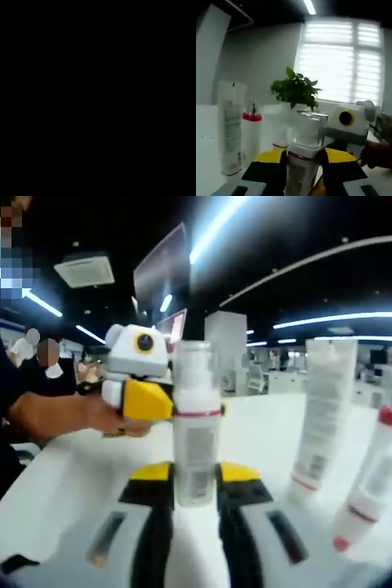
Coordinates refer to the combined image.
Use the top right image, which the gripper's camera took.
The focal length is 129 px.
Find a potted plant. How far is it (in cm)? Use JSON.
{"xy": [297, 89], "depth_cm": 86.9}
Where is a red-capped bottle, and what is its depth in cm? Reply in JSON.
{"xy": [251, 138], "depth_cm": 23.4}
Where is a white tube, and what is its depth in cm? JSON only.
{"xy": [231, 129], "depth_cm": 16.6}
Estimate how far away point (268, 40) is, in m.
2.792
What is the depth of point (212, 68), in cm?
215.9
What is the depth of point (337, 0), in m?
2.052
